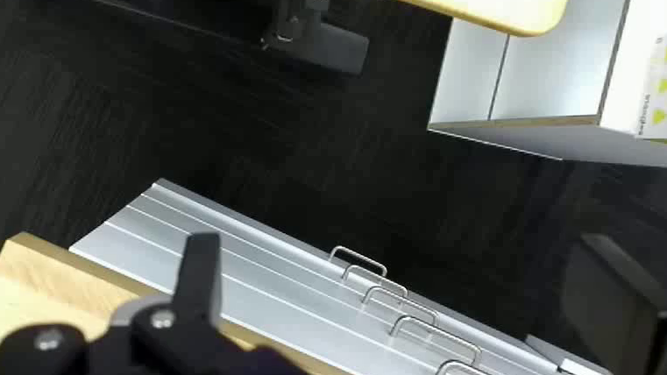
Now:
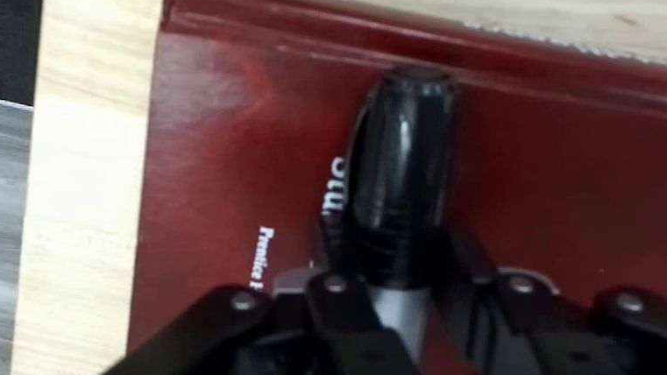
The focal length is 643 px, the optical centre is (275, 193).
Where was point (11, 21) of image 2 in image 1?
out of view
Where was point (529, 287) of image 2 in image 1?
on the gripper
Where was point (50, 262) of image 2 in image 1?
out of view
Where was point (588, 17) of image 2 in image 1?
out of view
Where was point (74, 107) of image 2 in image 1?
out of view
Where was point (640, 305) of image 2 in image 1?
on the gripper
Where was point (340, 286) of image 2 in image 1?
on the gripper
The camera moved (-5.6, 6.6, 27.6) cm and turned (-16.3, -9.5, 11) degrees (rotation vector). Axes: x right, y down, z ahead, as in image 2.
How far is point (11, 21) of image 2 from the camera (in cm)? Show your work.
Match in image 1: out of view, so can't triangulate
Estimated depth ≈ 104.8 cm
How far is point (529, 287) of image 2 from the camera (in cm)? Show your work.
Match in image 1: it moves with the camera, so can't triangulate
Estimated depth ≈ 12.7 cm
